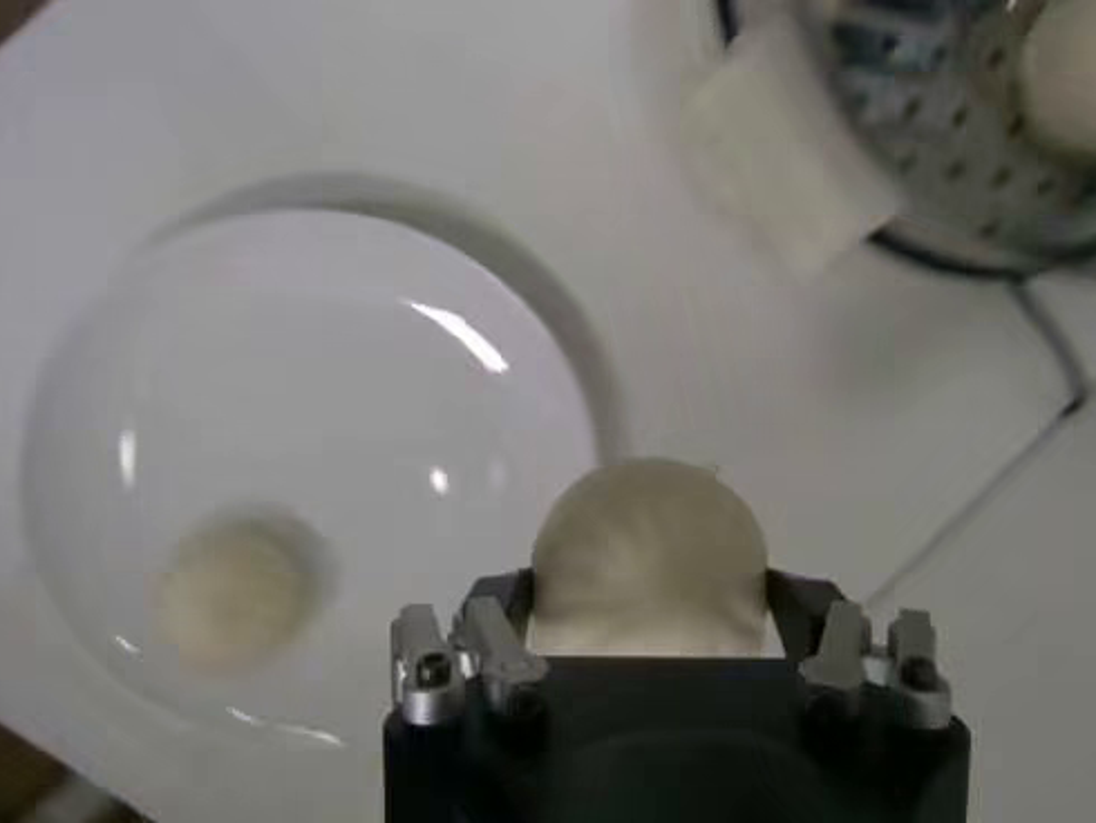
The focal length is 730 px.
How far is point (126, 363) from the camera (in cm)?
40.8
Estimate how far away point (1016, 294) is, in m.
0.524
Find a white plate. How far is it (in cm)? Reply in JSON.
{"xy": [307, 370], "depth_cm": 43.0}
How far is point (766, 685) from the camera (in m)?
0.157
